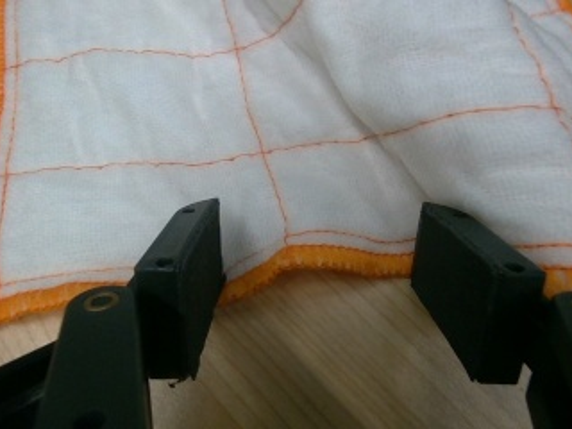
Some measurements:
[request] Judging by depth only, is the spot at (553, 202) nearer to the viewer than the spot at (358, 276)?
[reply] yes
[request] Compare the depth of the cloth at pixel (304, 108) and the spot at (463, 181). Which is farther? Answer in a sentence.
[reply] Out of the cloth at pixel (304, 108) and the spot at (463, 181), the one further from the camera is the cloth at pixel (304, 108).
[request] What distance is the spot at (131, 208) from the camera at (inches)? Answer in a sentence.
[reply] Measured from the camera, the spot at (131, 208) is 4.4 inches away.
